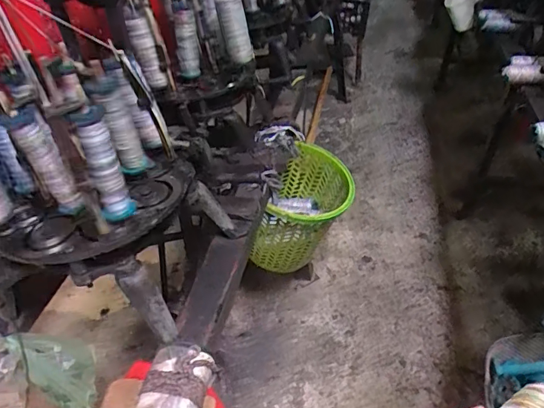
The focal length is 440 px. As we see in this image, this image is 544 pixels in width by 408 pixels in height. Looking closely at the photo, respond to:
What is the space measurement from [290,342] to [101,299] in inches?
27.53

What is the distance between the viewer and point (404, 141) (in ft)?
7.097

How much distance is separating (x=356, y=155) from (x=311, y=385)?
1.195 meters

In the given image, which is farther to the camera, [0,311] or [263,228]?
[263,228]

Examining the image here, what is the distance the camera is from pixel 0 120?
1.928ft

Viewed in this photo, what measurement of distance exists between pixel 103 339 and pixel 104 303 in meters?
0.154

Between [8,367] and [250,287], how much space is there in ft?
2.904

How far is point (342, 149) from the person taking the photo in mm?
2169

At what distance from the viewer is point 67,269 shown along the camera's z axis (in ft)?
2.061

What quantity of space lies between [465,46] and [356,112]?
0.729 m

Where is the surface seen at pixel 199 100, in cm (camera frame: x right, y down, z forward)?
(-16.2, -23.4, 101.2)

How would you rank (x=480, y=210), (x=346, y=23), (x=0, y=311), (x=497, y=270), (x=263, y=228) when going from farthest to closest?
(x=346, y=23) > (x=480, y=210) > (x=497, y=270) > (x=263, y=228) > (x=0, y=311)

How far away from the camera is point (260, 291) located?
1524 mm

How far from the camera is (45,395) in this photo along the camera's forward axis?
2.557 feet

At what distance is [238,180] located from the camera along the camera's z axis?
844 mm

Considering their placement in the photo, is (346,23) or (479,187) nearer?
(479,187)

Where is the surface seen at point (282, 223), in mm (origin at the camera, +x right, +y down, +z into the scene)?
(27, 47, 1084)

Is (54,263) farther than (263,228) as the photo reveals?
No

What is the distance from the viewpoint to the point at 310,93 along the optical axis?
2454 mm

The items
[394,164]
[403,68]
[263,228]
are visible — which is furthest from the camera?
[403,68]

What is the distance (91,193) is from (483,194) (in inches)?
61.94

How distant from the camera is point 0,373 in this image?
27.84 inches

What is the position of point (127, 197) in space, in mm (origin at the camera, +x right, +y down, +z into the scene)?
(-195, -9, 608)
